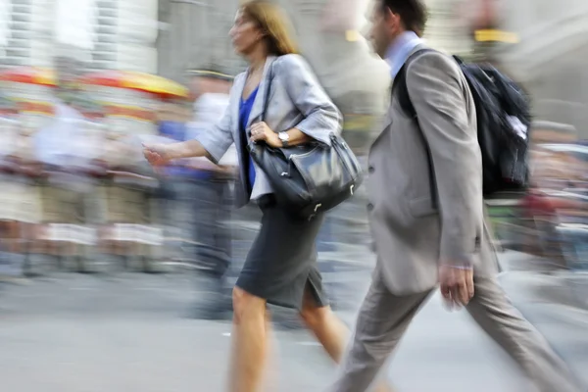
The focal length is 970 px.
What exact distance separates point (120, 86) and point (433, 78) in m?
7.05

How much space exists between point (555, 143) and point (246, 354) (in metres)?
4.53

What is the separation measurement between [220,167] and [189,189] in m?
0.43

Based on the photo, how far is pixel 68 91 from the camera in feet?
28.8

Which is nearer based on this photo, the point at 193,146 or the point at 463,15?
the point at 193,146

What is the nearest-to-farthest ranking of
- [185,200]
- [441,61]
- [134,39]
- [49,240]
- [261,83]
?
[441,61], [261,83], [185,200], [49,240], [134,39]

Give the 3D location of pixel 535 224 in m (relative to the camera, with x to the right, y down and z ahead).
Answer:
(1.70, 0.20, 6.80)

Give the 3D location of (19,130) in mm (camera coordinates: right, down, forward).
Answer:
(-2309, -547, 8109)

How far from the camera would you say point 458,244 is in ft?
9.42

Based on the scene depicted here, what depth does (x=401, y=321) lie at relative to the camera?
3.20m

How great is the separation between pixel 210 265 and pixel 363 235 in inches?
72.4

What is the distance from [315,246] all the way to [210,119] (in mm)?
2851

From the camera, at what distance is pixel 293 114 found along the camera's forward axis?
3764 millimetres

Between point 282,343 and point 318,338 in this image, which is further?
point 282,343

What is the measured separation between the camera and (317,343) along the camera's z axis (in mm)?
5617

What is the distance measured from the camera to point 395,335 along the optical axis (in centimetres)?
320

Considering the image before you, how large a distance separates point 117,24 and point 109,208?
5.89 metres

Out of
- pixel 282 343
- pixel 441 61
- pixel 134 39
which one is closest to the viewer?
pixel 441 61

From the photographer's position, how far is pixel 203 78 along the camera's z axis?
6727 millimetres

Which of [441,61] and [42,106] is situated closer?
[441,61]

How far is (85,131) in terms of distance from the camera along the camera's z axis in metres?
8.34

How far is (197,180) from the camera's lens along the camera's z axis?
21.7 feet

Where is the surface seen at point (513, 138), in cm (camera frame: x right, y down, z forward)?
(68, -18, 302)
